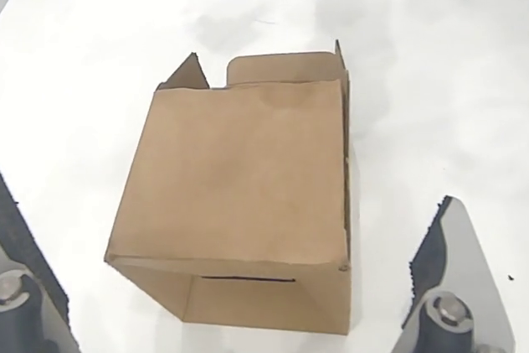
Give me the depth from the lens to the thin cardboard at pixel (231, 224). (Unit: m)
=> 0.130
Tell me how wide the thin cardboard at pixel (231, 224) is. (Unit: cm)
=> 8.1
